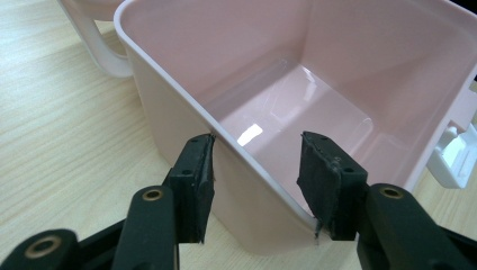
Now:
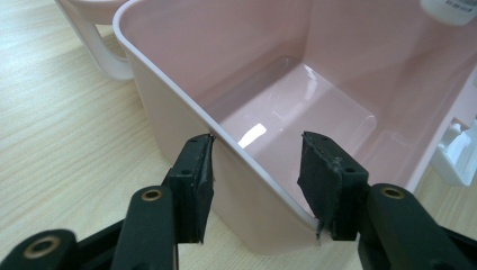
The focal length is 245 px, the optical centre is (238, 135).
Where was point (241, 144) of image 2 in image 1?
[240, 144]
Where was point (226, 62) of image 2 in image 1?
[225, 62]
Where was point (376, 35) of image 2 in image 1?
[374, 38]
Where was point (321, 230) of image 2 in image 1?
[319, 229]
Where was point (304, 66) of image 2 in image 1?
[302, 68]
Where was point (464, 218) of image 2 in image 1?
[457, 220]
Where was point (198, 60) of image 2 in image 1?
[198, 60]
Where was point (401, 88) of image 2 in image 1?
[397, 91]
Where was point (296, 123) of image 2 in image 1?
[294, 124]
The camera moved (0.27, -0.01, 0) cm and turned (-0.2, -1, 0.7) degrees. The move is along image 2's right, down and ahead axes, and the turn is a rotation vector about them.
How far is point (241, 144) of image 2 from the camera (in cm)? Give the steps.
Match in image 1: (240, 144)
Lens distortion: small
Corrected for the turn = (240, 144) rotated by (0.2, 1, -0.7) degrees = (244, 143)
Parallax in x = 244 − 241 = 3 px, too small to triangulate
Depth ≈ 23.3 cm
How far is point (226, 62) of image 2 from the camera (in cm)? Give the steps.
Match in image 1: (225, 62)
Lens distortion: small
Corrected for the turn = (225, 62) rotated by (0.2, 1, -0.7) degrees = (228, 61)
Parallax in x = 228 − 226 = 2 px, too small to triangulate
Depth ≈ 23.5 cm
